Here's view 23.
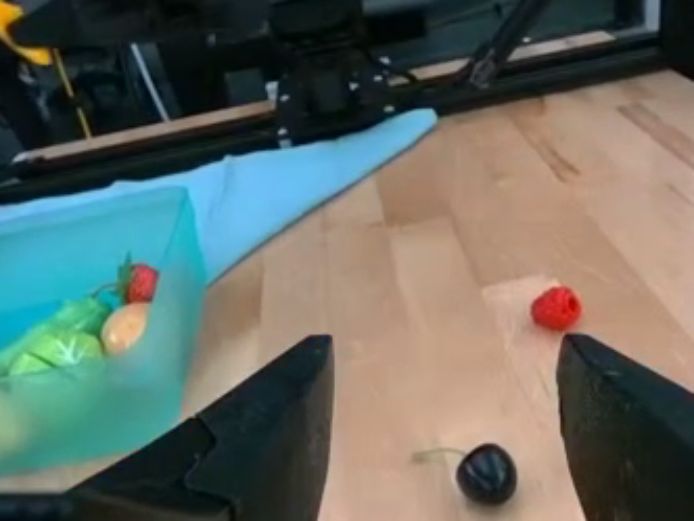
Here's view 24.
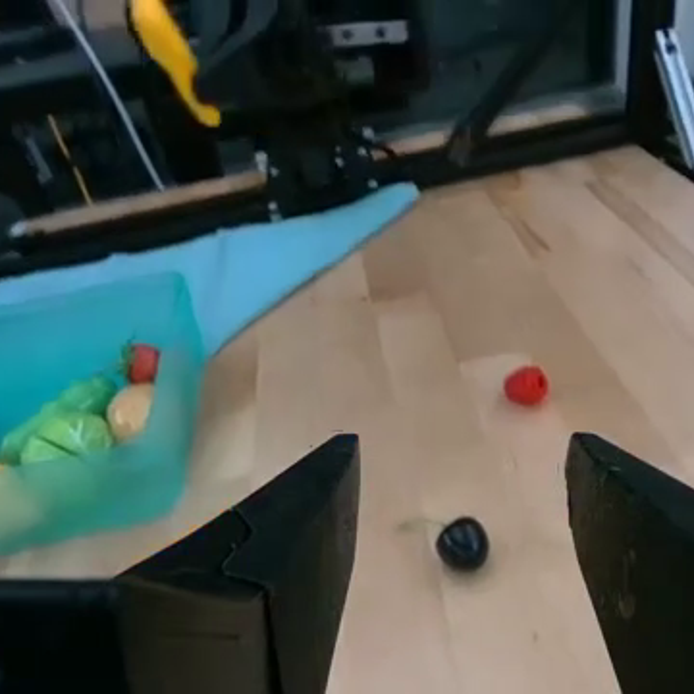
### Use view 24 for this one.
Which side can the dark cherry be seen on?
Right

